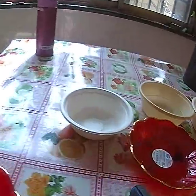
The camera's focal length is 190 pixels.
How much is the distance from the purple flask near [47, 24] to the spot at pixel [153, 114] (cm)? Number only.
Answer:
42.2
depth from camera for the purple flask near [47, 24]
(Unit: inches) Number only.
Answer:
22.3
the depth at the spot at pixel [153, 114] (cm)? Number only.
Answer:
39.5
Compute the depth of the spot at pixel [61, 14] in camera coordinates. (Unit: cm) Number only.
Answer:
126.5
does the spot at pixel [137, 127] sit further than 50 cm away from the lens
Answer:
no
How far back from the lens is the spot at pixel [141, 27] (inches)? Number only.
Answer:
52.0
